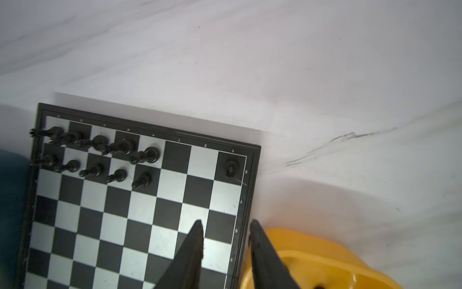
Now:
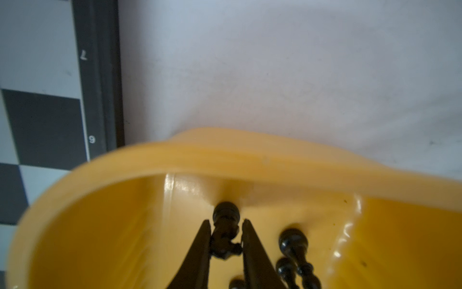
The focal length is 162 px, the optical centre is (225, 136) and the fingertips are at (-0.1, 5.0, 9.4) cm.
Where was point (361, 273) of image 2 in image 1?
out of view
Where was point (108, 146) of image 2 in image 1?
[243, 234]
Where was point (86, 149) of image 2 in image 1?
[233, 234]
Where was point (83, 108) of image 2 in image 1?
[236, 218]
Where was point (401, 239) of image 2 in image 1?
out of view
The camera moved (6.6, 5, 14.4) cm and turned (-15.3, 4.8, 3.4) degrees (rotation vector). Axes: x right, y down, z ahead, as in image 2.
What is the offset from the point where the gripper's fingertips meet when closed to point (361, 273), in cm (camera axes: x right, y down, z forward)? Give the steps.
In image 1: out of view, so can't triangulate
Depth ≈ 10.5 cm
Right of the camera ≈ 8.9 cm
Down from the camera ≈ 8.3 cm
Offset = (right, down, depth) − fingertips = (8.9, 8.3, 10.5) − (-0.1, 5.0, 9.4) = (9.0, 3.3, 1.1) cm
Between the fingers? no
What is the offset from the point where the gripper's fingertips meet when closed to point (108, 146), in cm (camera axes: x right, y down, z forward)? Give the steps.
In image 1: (243, 234)
Lens distortion: small
Corrected for the turn = (243, 234) rotated by (15.3, -4.8, -3.4) degrees = (232, 181)
Disparity in x = 232 − 108 = 124 px
Pixels from centre = 232 − 225 = 7 px
Depth = (focal length × move right − pixels from centre × move ahead) / disparity = (162 × 6.6 − 7 × 14.4) / 124 = (1069.2 − 100.8) / 124 = 968.4 / 124 = 7.8 cm
Right of the camera = (x − centre x) × depth / focal length = (108 − 225) × 7.8 / 162 = -5.6 cm
Down from the camera = (y − centre y) × depth / focal length = (146 − 136) × 7.8 / 162 = 0.5 cm
Offset = (right, down, depth) − fingertips = (-5.6, 0.5, 7.8) − (-0.1, 5.0, 9.4) = (-5.5, -4.5, -1.6) cm
Between the fingers? no
